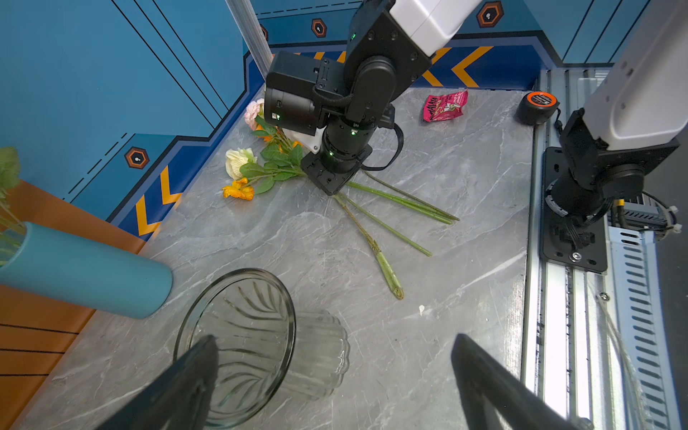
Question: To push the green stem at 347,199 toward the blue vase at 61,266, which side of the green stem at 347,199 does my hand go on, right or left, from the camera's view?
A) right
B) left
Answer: A

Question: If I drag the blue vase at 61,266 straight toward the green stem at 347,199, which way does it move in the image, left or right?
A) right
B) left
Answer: A

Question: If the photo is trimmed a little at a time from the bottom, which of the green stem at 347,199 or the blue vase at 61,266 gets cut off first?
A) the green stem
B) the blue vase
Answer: B

